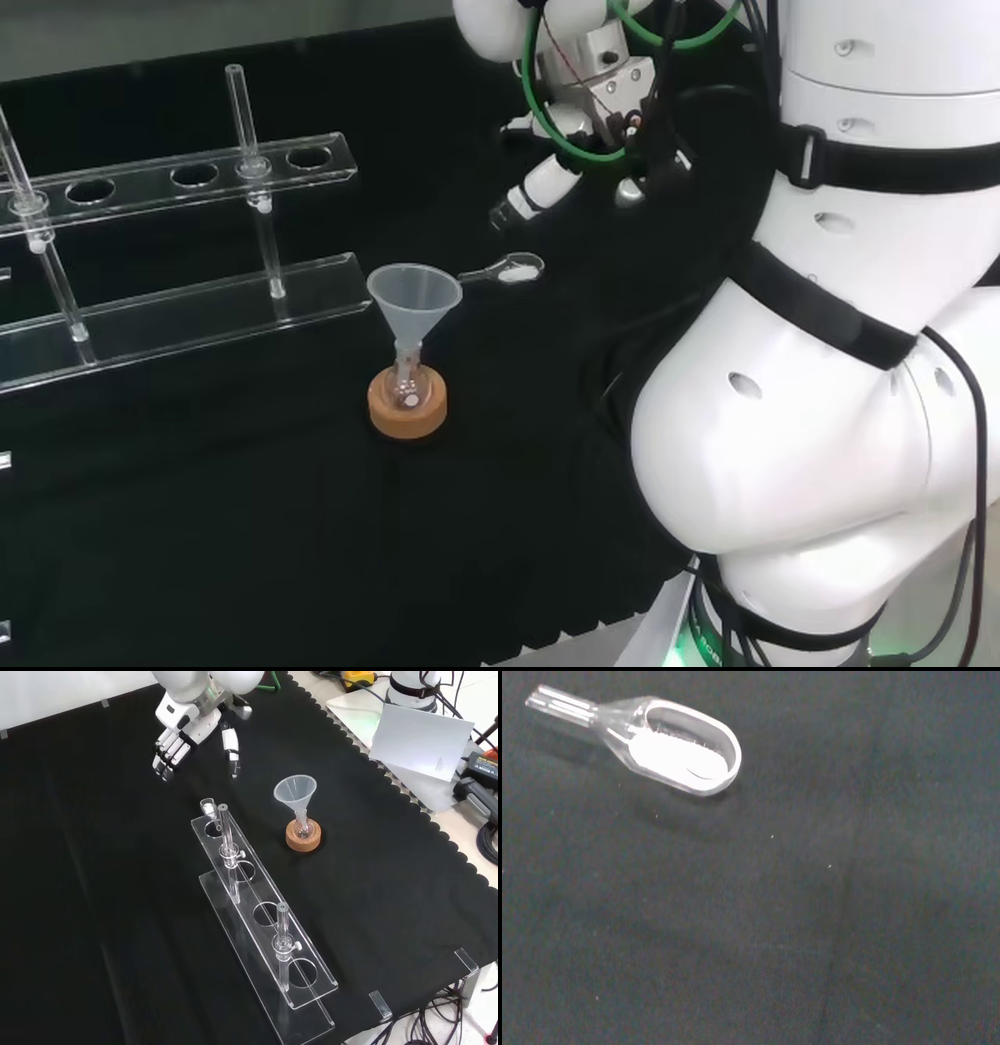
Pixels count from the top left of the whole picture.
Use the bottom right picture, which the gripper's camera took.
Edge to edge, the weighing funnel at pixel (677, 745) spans 3.2 cm.
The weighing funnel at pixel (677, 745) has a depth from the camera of 22.5 cm.
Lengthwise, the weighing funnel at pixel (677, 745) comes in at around 10.9 cm.
